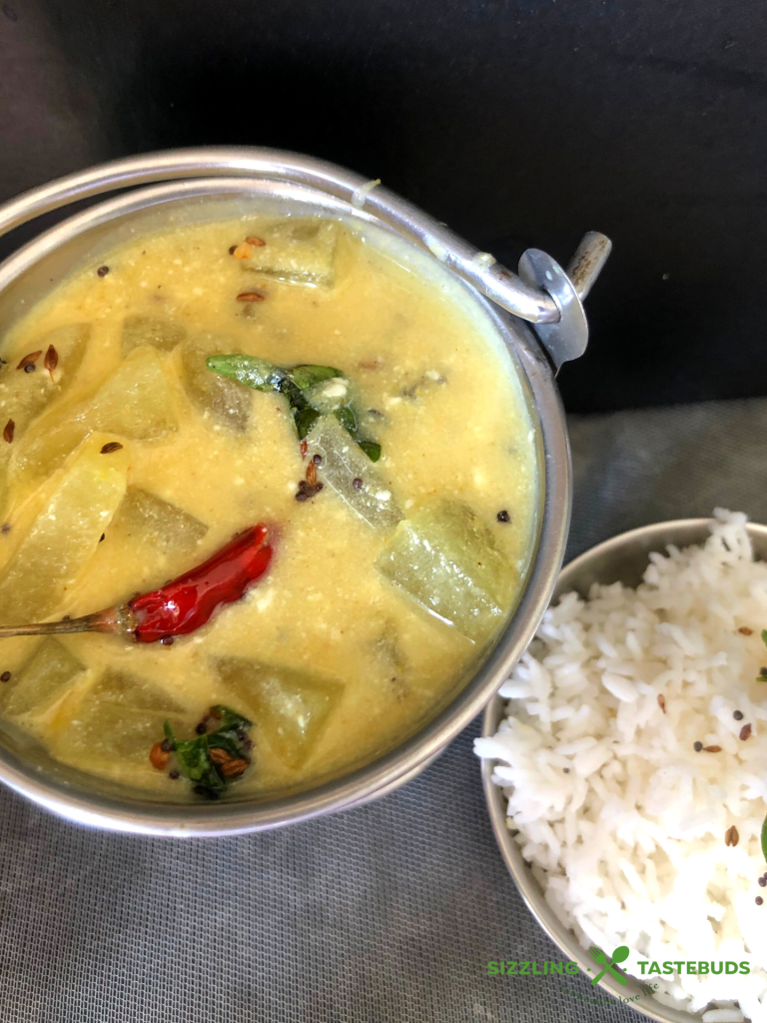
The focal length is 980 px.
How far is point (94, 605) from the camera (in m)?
0.19
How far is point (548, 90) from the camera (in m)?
0.21
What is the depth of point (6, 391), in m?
0.20
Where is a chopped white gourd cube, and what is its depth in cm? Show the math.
Location: (105, 412)
Endpoints: (9, 471), (167, 379)
Apparent span = √((167 - 9)² + (471 - 379)²) = 183 px
Physical span ≈ 3.6 cm
Distance = focal length · physical span / apparent span = 980 · 3.6 / 183 = 19.3 cm
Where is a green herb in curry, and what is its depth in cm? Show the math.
Location: (302, 393)
Endpoints: (210, 356), (380, 444)
Apparent span = √((380 - 210)² + (444 - 356)²) = 191 px
Physical span ≈ 3.9 cm
Distance = focal length · physical span / apparent span = 980 · 3.9 / 191 = 20.0 cm
